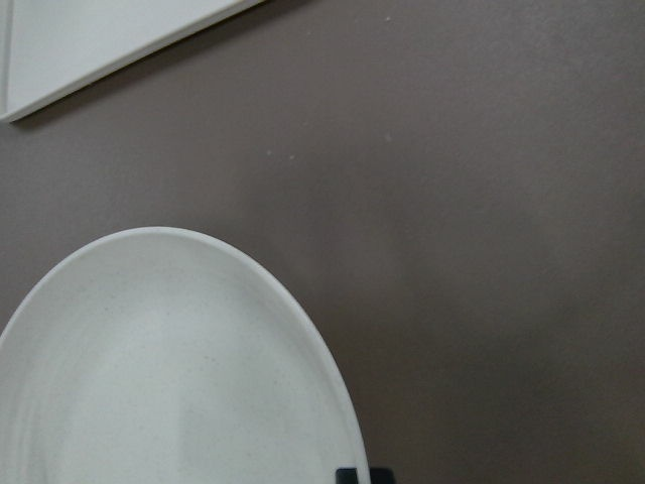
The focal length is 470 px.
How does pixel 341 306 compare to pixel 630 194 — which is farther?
pixel 341 306

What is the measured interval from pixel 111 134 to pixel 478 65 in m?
0.23

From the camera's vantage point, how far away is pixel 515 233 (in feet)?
0.64

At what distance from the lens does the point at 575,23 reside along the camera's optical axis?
0.21m

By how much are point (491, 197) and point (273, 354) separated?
0.12 m

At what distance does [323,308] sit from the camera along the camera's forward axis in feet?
0.72

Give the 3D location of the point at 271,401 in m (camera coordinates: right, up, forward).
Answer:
(-0.022, -0.068, 0.195)

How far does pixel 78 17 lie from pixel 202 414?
302 millimetres

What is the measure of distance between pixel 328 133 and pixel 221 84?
8.2 centimetres

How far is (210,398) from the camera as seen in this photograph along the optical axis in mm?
204

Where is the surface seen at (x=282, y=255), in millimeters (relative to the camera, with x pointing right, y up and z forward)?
(-21, -8, 235)

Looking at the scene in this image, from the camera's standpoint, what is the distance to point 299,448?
0.19m

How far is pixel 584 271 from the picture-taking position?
182mm

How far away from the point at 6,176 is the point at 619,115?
381mm

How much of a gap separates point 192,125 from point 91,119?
8.8 centimetres

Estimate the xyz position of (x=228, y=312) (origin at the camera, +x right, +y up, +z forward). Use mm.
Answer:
(-43, -32, 209)

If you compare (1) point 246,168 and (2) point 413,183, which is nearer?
(2) point 413,183

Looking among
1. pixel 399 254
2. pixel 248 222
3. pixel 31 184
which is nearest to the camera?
pixel 399 254

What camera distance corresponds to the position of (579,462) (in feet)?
0.55

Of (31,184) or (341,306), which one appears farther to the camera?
(31,184)

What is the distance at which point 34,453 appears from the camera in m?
0.22

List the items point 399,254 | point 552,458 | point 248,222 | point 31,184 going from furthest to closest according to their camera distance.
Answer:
point 31,184 → point 248,222 → point 399,254 → point 552,458

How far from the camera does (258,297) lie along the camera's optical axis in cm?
20.8
